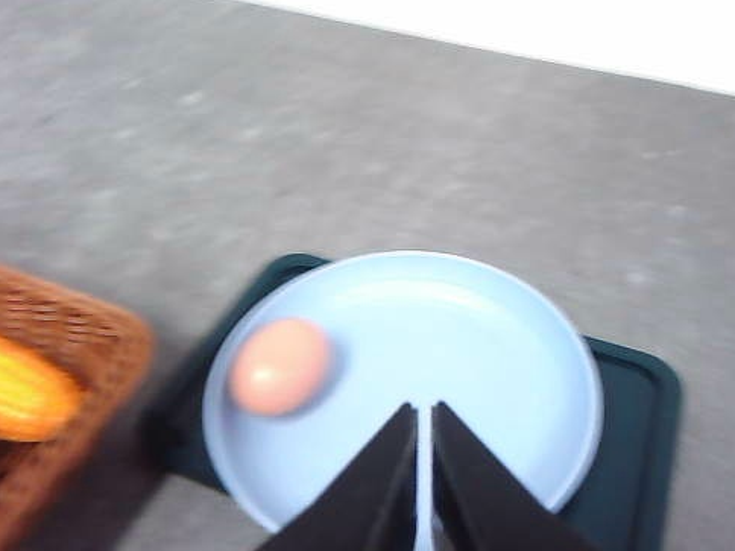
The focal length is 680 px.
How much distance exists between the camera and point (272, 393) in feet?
1.152

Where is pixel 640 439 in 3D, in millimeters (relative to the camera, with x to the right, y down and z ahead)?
(146, 88, 361)

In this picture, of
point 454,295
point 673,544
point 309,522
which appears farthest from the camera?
point 454,295

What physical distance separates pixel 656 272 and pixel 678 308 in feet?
0.111

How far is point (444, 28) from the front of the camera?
2.303 ft

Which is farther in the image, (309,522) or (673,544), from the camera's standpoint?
(673,544)

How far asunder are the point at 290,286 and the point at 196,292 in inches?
3.03

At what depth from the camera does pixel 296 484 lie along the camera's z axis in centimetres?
34.8

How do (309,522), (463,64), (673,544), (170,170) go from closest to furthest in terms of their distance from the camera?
1. (309,522)
2. (673,544)
3. (170,170)
4. (463,64)

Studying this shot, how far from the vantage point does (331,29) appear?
0.730 m

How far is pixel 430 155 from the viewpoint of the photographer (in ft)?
1.841

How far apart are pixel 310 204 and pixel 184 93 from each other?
0.206 meters

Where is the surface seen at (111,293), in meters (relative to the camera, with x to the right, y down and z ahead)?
(-0.163, 0.011, 0.457)

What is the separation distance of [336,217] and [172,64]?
28.9 cm

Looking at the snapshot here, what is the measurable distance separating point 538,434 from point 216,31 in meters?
0.562

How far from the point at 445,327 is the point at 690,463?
152 mm

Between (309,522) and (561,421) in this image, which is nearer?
(309,522)

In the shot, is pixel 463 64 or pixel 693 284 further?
pixel 463 64

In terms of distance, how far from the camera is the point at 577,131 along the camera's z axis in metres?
0.582

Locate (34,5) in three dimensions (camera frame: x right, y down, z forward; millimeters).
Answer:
(-364, -297, 779)

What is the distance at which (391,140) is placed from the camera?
0.579 metres

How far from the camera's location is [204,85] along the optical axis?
649 millimetres

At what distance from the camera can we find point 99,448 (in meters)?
0.376
